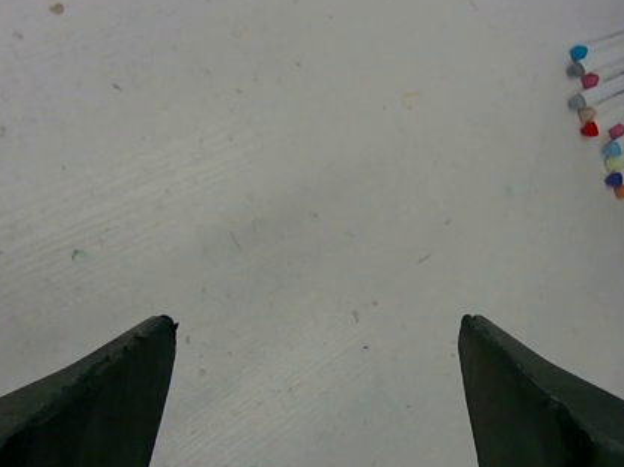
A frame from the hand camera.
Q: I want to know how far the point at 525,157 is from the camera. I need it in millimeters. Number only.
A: 429
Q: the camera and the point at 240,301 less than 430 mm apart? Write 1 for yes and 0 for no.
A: 1
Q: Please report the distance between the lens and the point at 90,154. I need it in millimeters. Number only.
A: 302
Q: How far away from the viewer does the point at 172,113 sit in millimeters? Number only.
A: 322
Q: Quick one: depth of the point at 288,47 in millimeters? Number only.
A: 356
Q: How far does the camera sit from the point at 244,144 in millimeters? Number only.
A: 337
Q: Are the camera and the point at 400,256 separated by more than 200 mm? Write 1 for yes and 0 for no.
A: 1
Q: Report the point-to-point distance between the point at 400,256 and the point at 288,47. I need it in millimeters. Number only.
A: 148
